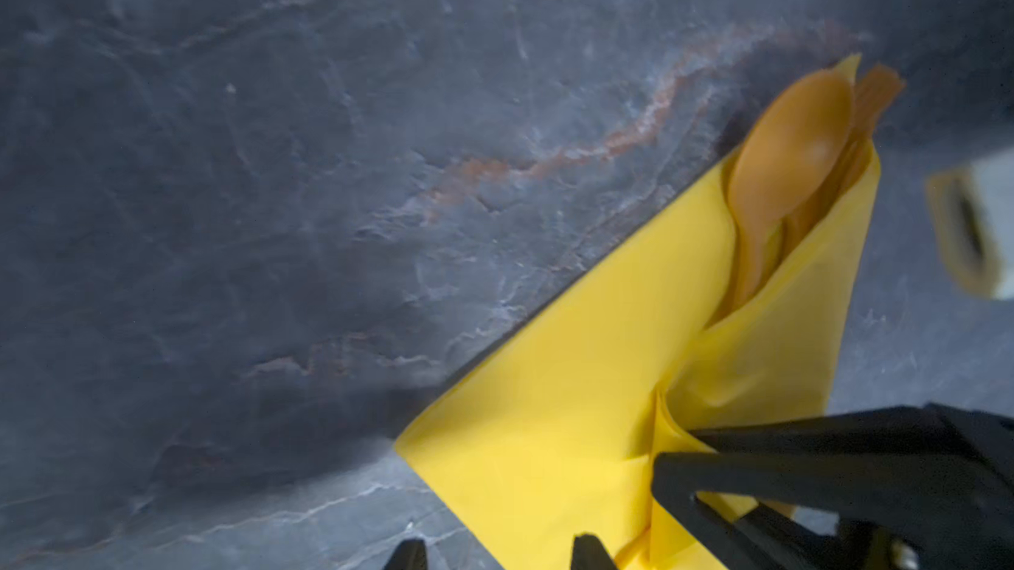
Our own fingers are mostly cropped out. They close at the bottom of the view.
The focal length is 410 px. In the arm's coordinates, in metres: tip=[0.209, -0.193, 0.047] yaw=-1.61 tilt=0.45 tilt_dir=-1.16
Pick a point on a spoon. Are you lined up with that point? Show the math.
Spoon: pixel (794, 144)
Where the gripper would land: (441, 477)
Error right in the image: about 0.114 m
Error up in the image: about 0.093 m
Image right, in the arm's axes = (cos(yaw), sin(yaw)) = (cos(-1.61), sin(-1.61)) = (-0.039, -0.999)
Image up, in the arm's axes = (-sin(yaw), cos(yaw)) = (0.999, -0.039)
Move = error right * image right + error up * image up = 0.114 * (-0.039, -0.999) + 0.093 * (0.999, -0.039) = (0.088, -0.118) m
New position = tip + move = (0.209, -0.193) + (0.088, -0.118) = (0.297, -0.311) m
Distance to move = sqrt(0.088^2 + (-0.118)^2) = 0.147 m
Lined up (within 0.02 m)? 0.147 >= 0.02, so no
